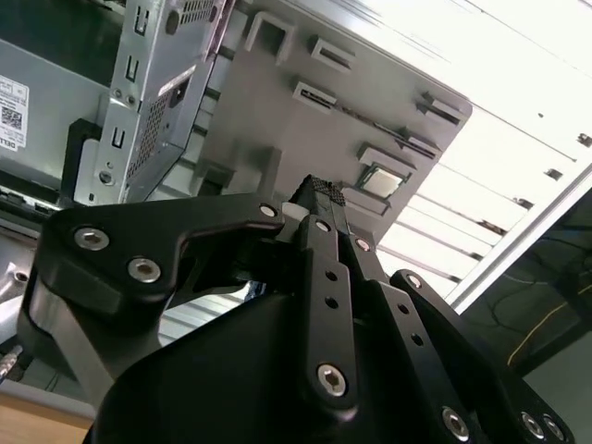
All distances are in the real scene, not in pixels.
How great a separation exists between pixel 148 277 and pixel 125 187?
0.16 metres

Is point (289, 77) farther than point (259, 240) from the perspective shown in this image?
Yes

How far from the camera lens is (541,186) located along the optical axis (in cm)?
38.0

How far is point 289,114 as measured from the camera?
1.127 ft

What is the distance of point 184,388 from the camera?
6.0 cm

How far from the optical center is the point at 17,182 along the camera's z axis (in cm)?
21.7

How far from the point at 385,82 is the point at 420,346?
0.948 feet

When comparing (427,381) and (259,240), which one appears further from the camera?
(259,240)

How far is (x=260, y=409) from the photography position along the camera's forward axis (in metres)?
0.06

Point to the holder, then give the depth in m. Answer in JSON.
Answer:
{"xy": [370, 111], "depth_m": 0.338}

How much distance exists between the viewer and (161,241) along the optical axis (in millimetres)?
83

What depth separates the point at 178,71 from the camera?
22.1cm

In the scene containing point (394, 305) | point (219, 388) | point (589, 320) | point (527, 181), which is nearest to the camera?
point (219, 388)

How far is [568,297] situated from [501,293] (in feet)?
0.75

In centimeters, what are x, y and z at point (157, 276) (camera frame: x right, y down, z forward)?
(-2.8, 1.2, 7.4)

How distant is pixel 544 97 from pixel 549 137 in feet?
0.14

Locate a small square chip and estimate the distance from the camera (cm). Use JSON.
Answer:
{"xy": [381, 180], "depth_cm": 36.5}

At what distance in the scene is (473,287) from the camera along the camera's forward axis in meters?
0.46

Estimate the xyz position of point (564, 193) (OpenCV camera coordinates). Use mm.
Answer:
(287, -27, 385)
